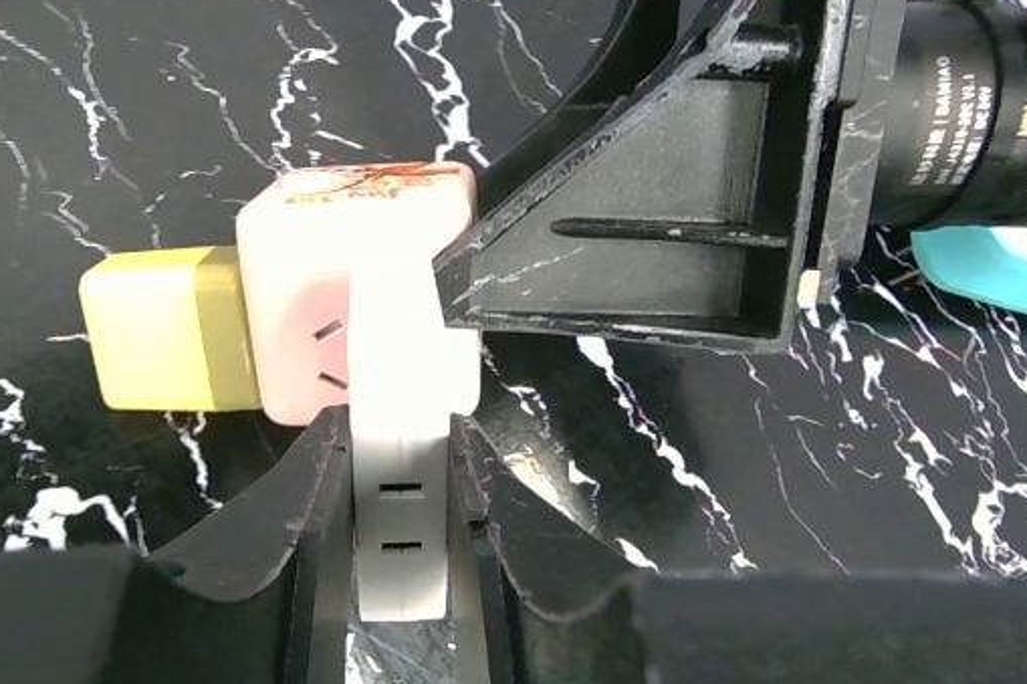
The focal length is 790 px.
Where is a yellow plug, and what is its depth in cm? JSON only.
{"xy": [162, 309], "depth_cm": 18.9}
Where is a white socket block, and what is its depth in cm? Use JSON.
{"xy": [414, 368], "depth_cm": 13.0}
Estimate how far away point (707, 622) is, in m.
0.032
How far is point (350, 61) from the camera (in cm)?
29.9
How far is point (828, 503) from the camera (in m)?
0.308
